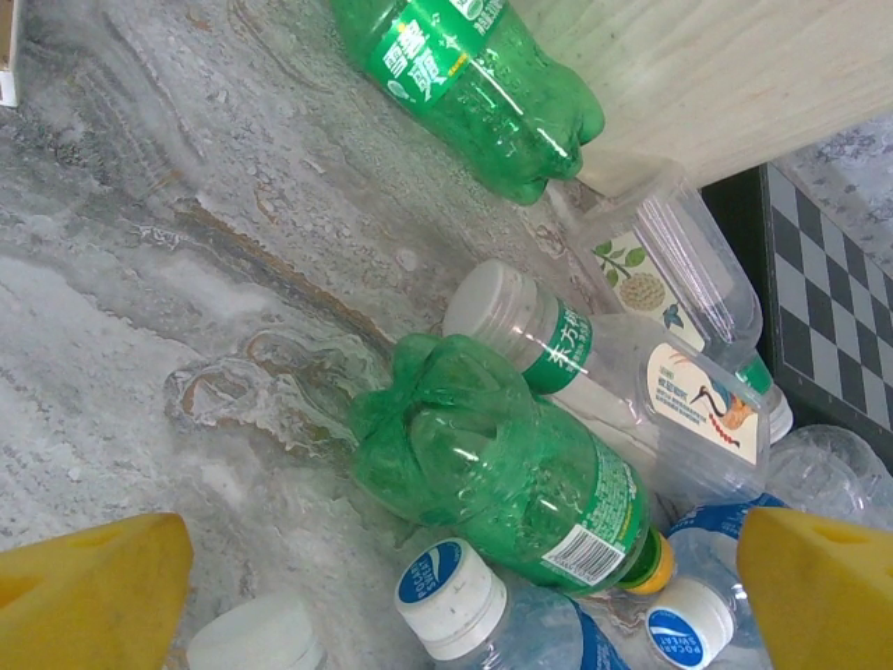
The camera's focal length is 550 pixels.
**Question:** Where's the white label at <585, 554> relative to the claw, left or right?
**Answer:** right

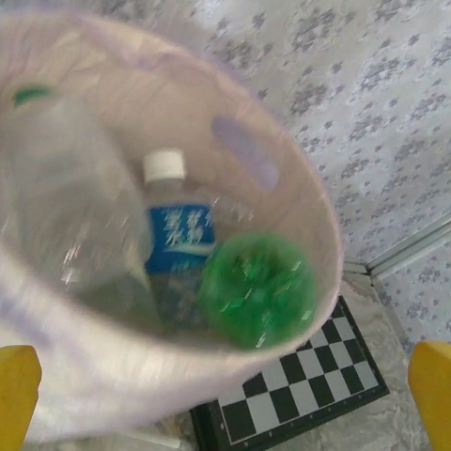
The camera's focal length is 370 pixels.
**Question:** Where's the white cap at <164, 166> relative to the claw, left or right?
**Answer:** left

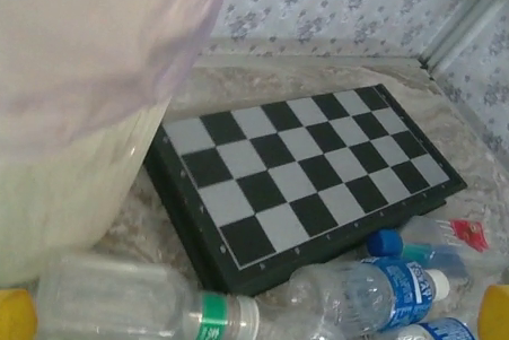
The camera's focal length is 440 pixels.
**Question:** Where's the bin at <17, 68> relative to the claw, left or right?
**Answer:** left

